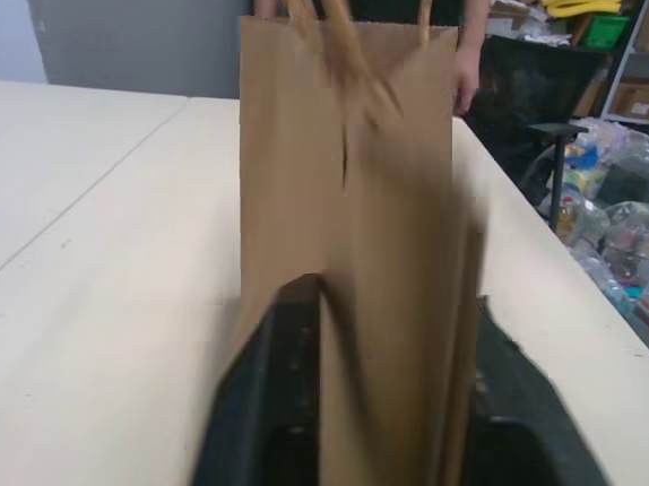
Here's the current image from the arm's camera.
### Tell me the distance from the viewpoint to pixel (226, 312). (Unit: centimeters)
Pixel (226, 312) sits about 25.5 cm away.

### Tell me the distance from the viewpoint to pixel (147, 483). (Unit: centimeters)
Pixel (147, 483) sits about 16.9 cm away.

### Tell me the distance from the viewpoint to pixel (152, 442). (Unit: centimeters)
Pixel (152, 442) sits about 18.4 cm away.

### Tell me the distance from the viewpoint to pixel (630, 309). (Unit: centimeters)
Pixel (630, 309) sits about 102.5 cm away.

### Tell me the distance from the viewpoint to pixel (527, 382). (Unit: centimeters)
Pixel (527, 382) sits about 6.6 cm away.

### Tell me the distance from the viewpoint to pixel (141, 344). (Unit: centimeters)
Pixel (141, 344) sits about 22.9 cm away.

